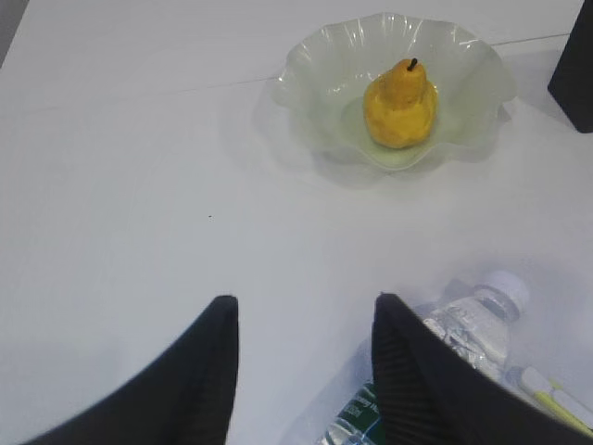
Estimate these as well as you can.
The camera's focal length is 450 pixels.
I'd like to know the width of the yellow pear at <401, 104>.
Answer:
Roughly 2.7 inches
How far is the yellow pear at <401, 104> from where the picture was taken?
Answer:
Roughly 15.7 inches
